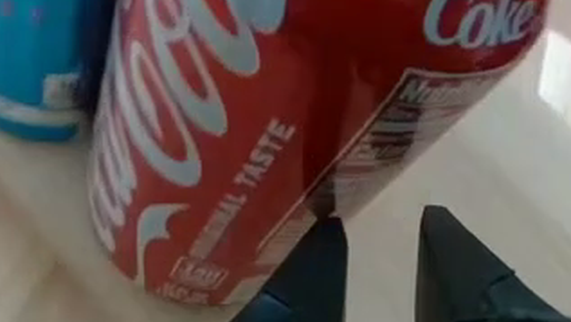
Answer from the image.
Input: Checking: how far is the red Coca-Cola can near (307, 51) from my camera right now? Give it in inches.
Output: 3.0 inches
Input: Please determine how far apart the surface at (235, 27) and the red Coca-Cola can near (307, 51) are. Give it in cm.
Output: 1.1 centimeters
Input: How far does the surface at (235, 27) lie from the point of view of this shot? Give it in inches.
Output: 3.1 inches
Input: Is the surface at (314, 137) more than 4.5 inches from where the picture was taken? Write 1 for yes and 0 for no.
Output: 0
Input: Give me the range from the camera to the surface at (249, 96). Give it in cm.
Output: 8.7 centimeters
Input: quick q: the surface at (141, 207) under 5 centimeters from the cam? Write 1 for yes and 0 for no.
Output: 0
